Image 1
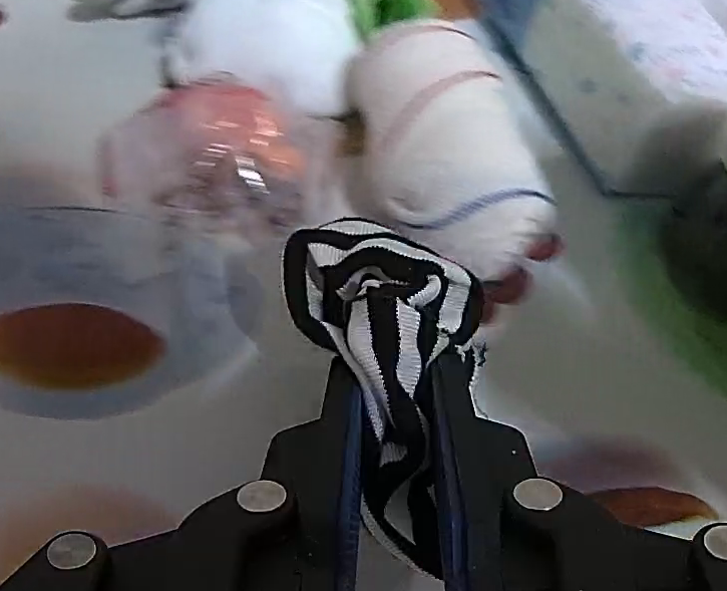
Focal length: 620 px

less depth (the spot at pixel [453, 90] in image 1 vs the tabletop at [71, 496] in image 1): the tabletop at [71, 496] in image 1
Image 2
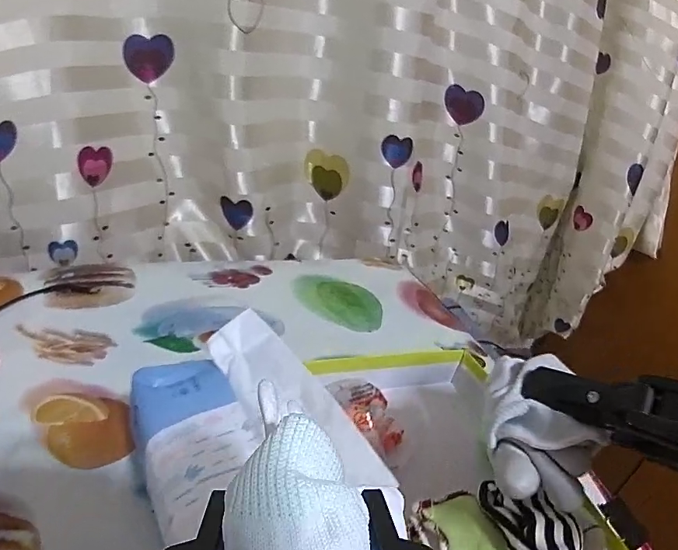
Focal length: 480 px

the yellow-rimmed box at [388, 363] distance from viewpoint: 0.360 meters
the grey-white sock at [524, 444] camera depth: 0.183 meters
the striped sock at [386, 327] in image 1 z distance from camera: 0.113 meters
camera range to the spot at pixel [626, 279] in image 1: 0.207 meters
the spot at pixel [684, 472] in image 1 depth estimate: 0.166 meters
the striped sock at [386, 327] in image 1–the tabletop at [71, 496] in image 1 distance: 0.084 meters
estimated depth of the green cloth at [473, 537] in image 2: 0.206 meters
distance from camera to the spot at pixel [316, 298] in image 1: 0.125 meters
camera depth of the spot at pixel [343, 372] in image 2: 0.342 meters
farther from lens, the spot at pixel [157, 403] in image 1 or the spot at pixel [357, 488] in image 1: the spot at pixel [157, 403] in image 1
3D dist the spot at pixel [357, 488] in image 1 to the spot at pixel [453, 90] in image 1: 0.121 meters
